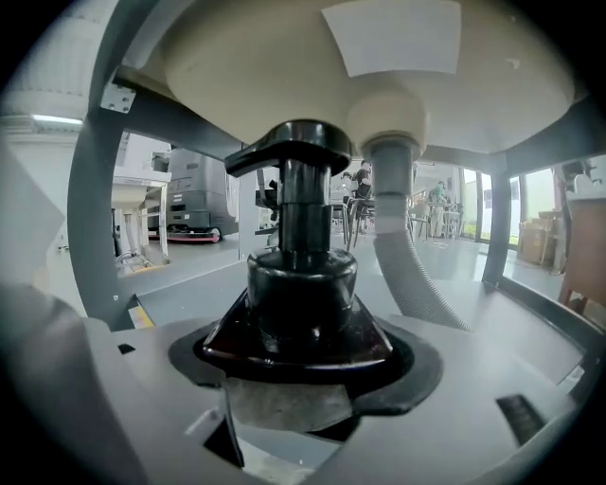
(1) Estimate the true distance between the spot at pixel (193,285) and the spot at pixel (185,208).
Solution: That's roughly 123.6 cm.
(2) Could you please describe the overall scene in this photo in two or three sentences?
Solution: A wide, rounded view looks out from beneath a pale basin mounted on a dark grey frame, with a glossy black pump dispenser in the foreground and a ribbed grey drain hose behind it. Beyond the frame is a bright indoor space with a large grey machine on the left, and chairs, people and cardboard boxes further back.
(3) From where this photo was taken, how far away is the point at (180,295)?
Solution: Approximately 16.3 cm.
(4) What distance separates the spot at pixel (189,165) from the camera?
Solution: I'd say 99.3 cm.
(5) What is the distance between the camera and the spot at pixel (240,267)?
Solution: Roughly 30.3 cm from the viewpoint.
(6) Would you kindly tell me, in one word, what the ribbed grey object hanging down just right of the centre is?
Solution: Hose
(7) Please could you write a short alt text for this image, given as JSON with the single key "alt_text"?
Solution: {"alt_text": "Fisheye view of a black pump dispenser under a pale basin on a grey frame, with a bright workspace behind."}
